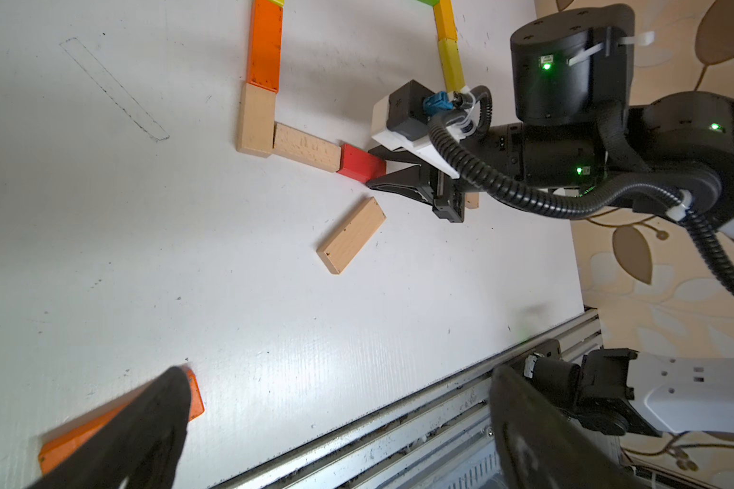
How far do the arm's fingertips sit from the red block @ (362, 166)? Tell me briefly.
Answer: Around 27.2 centimetres to the red block @ (362, 166).
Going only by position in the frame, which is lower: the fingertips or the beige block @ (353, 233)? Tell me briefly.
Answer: The fingertips are lower in the frame.
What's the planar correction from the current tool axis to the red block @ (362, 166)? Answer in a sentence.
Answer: It's 2.6 centimetres right and 3.6 centimetres down.
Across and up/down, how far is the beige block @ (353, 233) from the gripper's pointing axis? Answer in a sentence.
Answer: Go 1.5 centimetres right and 8.8 centimetres down.
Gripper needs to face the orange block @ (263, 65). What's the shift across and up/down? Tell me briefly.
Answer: Just 7.1 centimetres left and 6.1 centimetres up.
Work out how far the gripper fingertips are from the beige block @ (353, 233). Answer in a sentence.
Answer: It's 23.7 centimetres.
